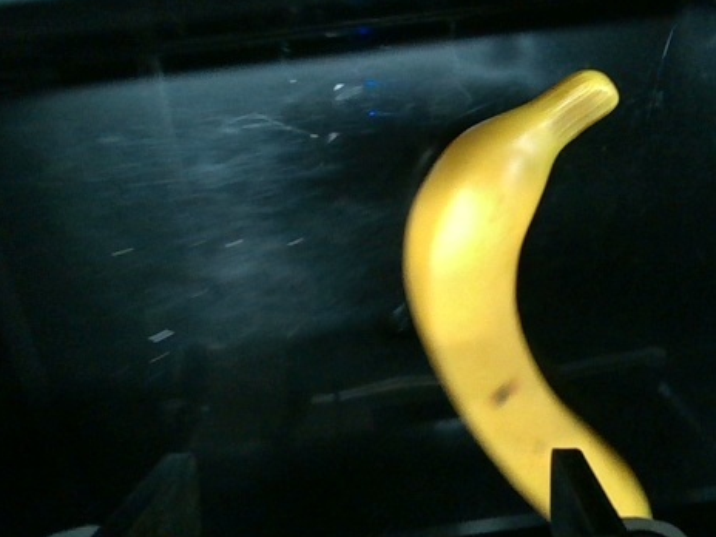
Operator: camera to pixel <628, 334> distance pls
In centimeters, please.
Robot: The camera is 24.0 cm from pixel <628, 334>.
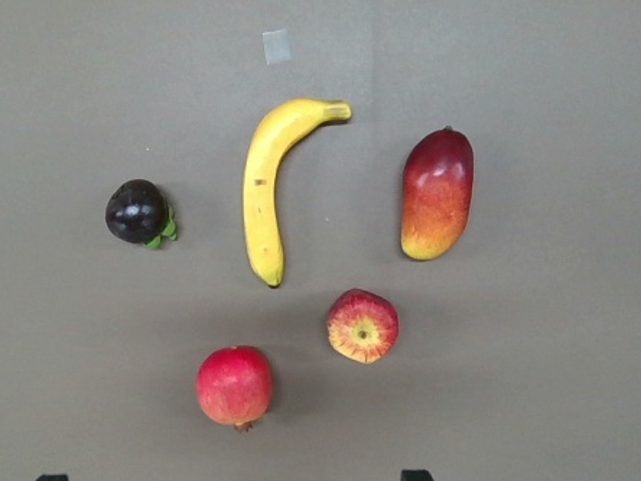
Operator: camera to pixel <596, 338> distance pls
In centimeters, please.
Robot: The camera is 58.4 cm from pixel <596, 338>.
